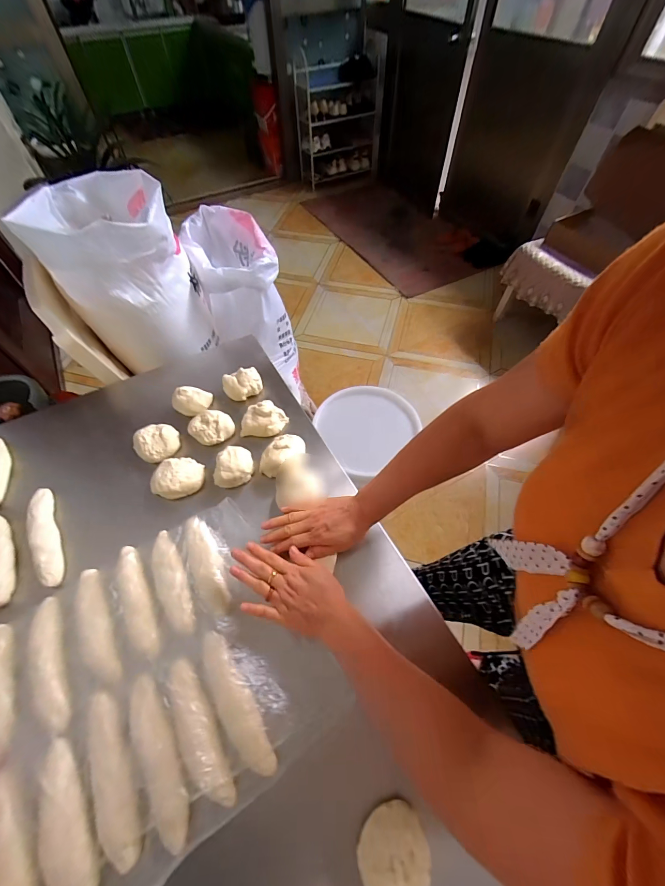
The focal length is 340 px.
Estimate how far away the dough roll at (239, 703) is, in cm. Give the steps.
Endpoints: (204, 634), (268, 777)
True size: about 19.5 cm
Apparent size = sqrt((268 - 204)^2 + (777 - 634)^2) = 157 px
Depth = focal length * true size / apparent size = 340 * 19.5 / 157 = 42.2 cm
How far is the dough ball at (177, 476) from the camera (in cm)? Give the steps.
Endpoints: (150, 478), (205, 478)
True size: about 9.7 cm
Apparent size = 205 - 150 = 55 px
Depth = focal length * true size / apparent size = 340 * 9.7 / 55 = 60.0 cm
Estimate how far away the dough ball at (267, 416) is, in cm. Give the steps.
Endpoints: (241, 421), (289, 421)
True size: about 9.2 cm
Apparent size = 289 - 241 = 48 px
Depth = focal length * true size / apparent size = 340 * 9.2 / 48 = 65.2 cm
